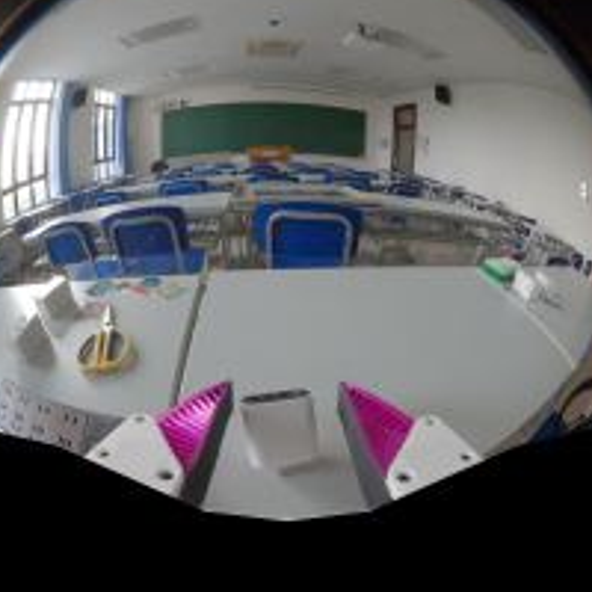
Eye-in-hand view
Query: Range to the spot at pixel (398, 285)?
A: 431 mm B: 220 mm
Result: A
Query: Compare the spot at pixel (309, 105) with the spot at pixel (495, 193): which one is closer to the camera?
A: the spot at pixel (309, 105) B: the spot at pixel (495, 193)
Result: B
Query: Work out how far the spot at pixel (276, 294) is from the camera's viewpoint.
A: 590 mm B: 256 mm C: 168 mm D: 388 mm
Result: D
